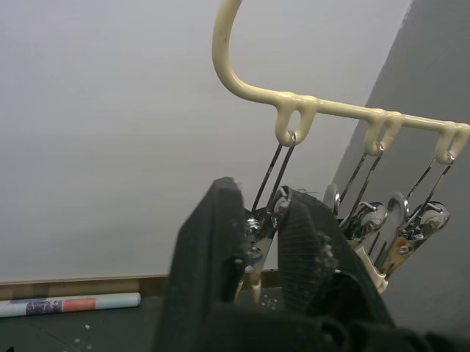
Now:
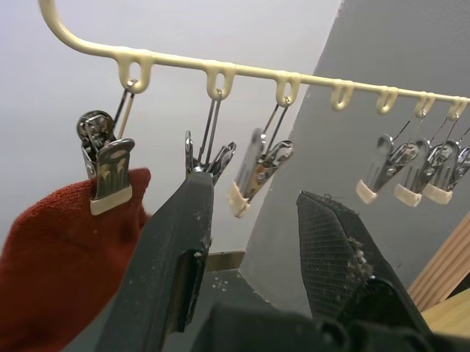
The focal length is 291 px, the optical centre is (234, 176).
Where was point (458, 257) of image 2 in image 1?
out of view
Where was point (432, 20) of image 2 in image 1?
out of view
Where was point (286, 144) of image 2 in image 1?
moved
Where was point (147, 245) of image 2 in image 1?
on the gripper
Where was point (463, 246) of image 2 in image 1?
out of view
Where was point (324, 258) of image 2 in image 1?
on the gripper
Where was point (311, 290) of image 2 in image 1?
on the gripper
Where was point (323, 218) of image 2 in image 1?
on the gripper
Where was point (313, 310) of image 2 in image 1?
on the gripper
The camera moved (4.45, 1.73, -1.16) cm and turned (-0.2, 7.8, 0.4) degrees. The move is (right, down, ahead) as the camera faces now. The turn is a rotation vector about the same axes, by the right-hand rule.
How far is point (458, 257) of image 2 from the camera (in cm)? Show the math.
Match in image 1: out of view, so can't triangulate
Depth by eye ≈ 44.8 cm
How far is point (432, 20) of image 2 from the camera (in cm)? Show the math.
Match in image 1: out of view, so can't triangulate
Depth by eye ≈ 65.6 cm
